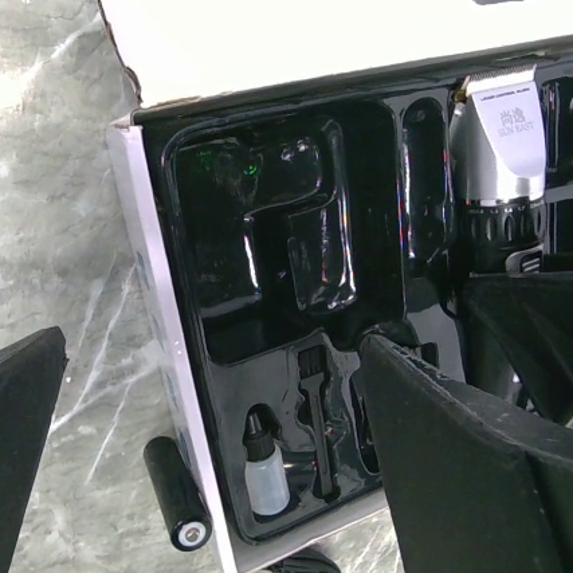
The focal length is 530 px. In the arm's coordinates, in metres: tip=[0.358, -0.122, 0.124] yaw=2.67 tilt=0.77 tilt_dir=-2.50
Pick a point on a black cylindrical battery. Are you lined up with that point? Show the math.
Black cylindrical battery: pixel (184, 513)
Going straight down, the gripper lands at: (162, 301)
Error right in the picture ≈ 0.008 m
Error up in the picture ≈ -0.093 m
Picture right, in the arm's axes = (cos(yaw), sin(yaw)) = (cos(2.67), sin(2.67)) = (-0.891, 0.454)
Picture up, in the arm's axes = (-sin(yaw), cos(yaw)) = (-0.454, -0.891)
Move = error right × picture right + error up × picture up = 0.008 × (-0.891, 0.454) + (-0.093) × (-0.454, -0.891) = (0.035, 0.086) m
Goal = tip + move = (0.358, -0.122) + (0.035, 0.086) = (0.393, -0.036) m
Distance to move = √(0.035² + 0.086²) = 0.093 m
Lined up (within 0.02 m)? 0.093 ≥ 0.02, so no
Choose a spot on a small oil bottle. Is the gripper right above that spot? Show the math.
Small oil bottle: pixel (265, 464)
Going straight down, the gripper lands at: (162, 301)
Error right in the picture ≈ 0.048 m
Error up in the picture ≈ -0.083 m
Picture right, in the arm's axes = (cos(yaw), sin(yaw)) = (cos(2.67), sin(2.67)) = (-0.891, 0.454)
Picture up, in the arm's axes = (-sin(yaw), cos(yaw)) = (-0.454, -0.891)
Move = error right × picture right + error up × picture up = 0.048 × (-0.891, 0.454) + (-0.083) × (-0.454, -0.891) = (-0.005, 0.096) m
Goal = tip + move = (0.358, -0.122) + (-0.005, 0.096) = (0.353, -0.026) m
Distance to move = √((-0.005)² + 0.096²) = 0.096 m
Lined up (within 0.02 m)? 0.096 ≥ 0.02, so no
